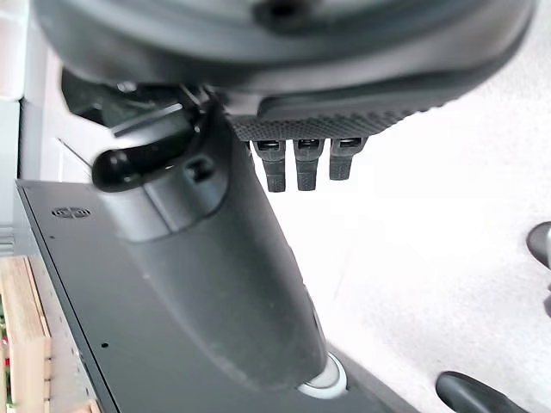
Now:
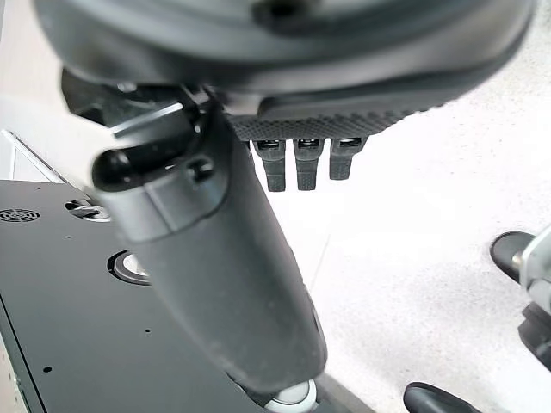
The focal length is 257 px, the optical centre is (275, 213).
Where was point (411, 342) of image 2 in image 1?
[443, 333]
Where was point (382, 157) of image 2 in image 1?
[412, 148]
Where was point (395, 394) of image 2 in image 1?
[427, 384]
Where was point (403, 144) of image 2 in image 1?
[433, 134]
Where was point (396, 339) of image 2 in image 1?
[427, 330]
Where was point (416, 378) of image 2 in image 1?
[448, 368]
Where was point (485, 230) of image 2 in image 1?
[520, 219]
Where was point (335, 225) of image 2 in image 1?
[363, 218]
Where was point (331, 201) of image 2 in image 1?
[359, 194]
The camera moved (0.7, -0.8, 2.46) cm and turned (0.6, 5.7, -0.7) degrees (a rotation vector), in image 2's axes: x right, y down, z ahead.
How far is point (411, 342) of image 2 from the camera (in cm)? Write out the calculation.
Same point in image 1: (443, 333)
Lens distortion: small
Without the rotation = (443, 333) rotated by (-0.6, -5.7, 0.7) degrees = (408, 331)
Shift in y = 331 - 342 = -11 px
Pixels from centre = 331 - 213 = 118 px
Depth = (focal length × move down - pixels from centre × move ahead) / shift = (257 × (-0.8) - 118 × 2.46) / (-11) = (-205.6 - 290.28) / (-11) = -495.88 / (-11) = 45.1 cm
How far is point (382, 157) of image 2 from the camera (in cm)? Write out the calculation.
Same point in image 1: (412, 148)
Lens distortion: small
Without the rotation = (412, 148) rotated by (-0.6, -5.7, 0.7) degrees = (381, 155)
Shift in y = 155 - 157 = -2 px, too small to triangulate
Depth by eye ≈ 45.5 cm
